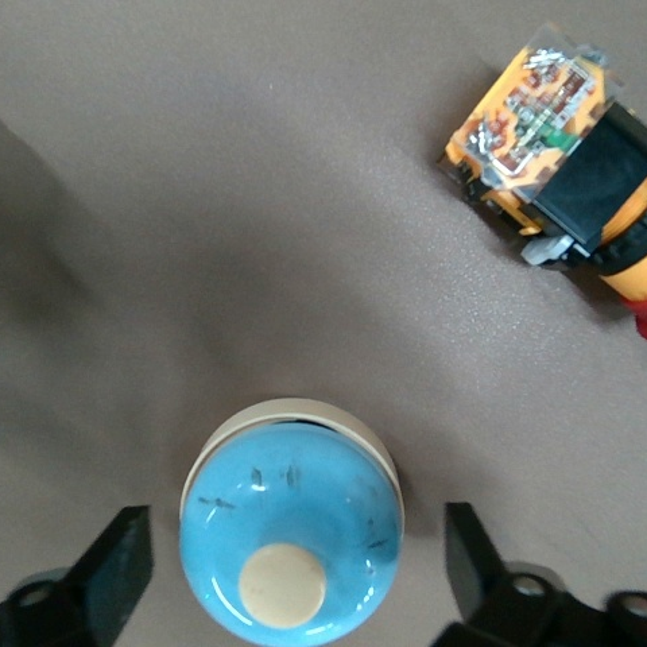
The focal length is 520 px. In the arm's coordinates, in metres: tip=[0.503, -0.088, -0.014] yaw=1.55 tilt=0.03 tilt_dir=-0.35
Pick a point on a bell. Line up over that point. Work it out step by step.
Bell: at (291, 533)
Spot straight below the gripper: (297, 515)
Error right in the image ≈ 0.001 m
Error up in the image ≈ 0.017 m (as if seen from straight overhead; perspective puts the point's pixel below the landing spot)
Image right, in the arm's axes = (cos(yaw), sin(yaw)) = (cos(1.55), sin(1.55)) = (0.021, 1.000)
Image up, in the arm's axes = (-sin(yaw), cos(yaw)) = (-1.000, 0.021)
Move = error right × image right + error up × image up = 0.001 × (0.021, 1.000) + 0.017 × (-1.000, 0.021) = (-0.017, 0.001) m
Target = tip + move = (0.503, -0.088) + (-0.017, 0.001) = (0.486, -0.087) m
Length of the move = √((-0.017)² + 0.001²) = 0.017 m
Already lined up (within 0.02 m)? 0.017 < 0.02, so yes
